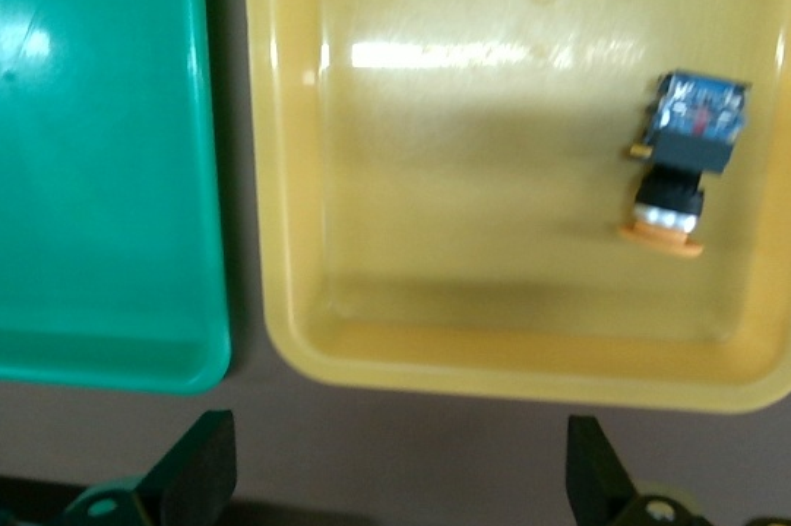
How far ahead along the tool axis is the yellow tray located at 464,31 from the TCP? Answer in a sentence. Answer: The along-axis distance from the fingertips to the yellow tray located at 464,31 works out to 12.2 centimeters.
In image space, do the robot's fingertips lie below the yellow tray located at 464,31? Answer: Yes.
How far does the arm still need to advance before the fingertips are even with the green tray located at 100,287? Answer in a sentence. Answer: The green tray located at 100,287 lies ahead of the gripper tips, along the gripper axis, by 16.3 centimeters.
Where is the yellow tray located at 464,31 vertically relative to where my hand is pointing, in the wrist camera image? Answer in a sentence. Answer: The TCP, moving up or down in the tool frame to center on the yellow tray located at 464,31, needs to go 13.8 centimeters up.
